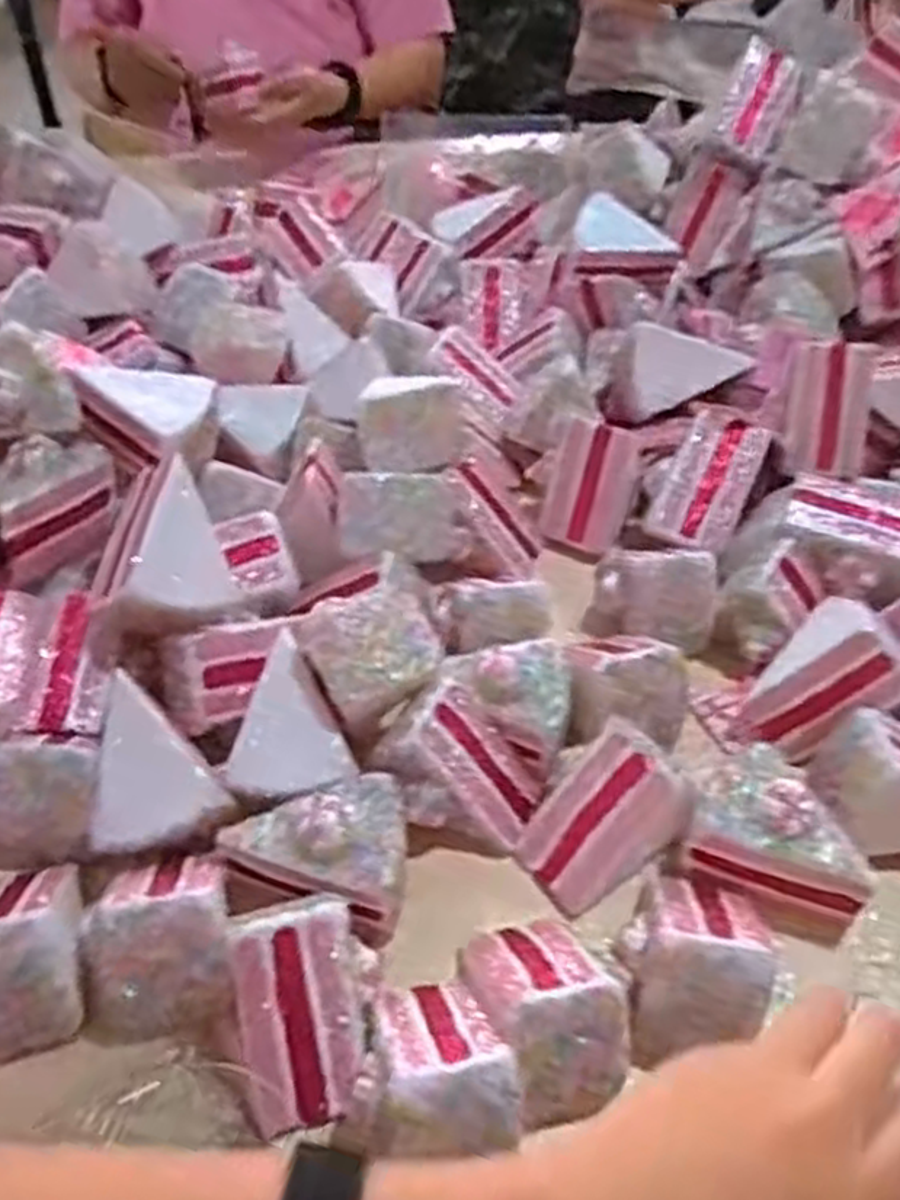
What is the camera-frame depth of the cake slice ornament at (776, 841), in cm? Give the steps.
Edge pixels: (693, 787), (875, 883)
True size parallel to the image plane ~ 10.1 cm
Apparent size = sqrt((875 - 693)**2 + (883 - 787)**2) = 206 px
Focal length ~ 1030 px
Depth = focal length * true size / apparent size = 1030 * 10.1 / 206 = 50.5 cm
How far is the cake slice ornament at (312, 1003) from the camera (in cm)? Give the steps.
Edge pixels: (304, 897), (311, 1131)
True size parallel to the image plane ~ 9.9 cm
Apparent size = sqrt((311 - 304)**2 + (1131 - 897)**2) = 234 px
Depth = focal length * true size / apparent size = 1030 * 9.9 / 234 = 43.6 cm
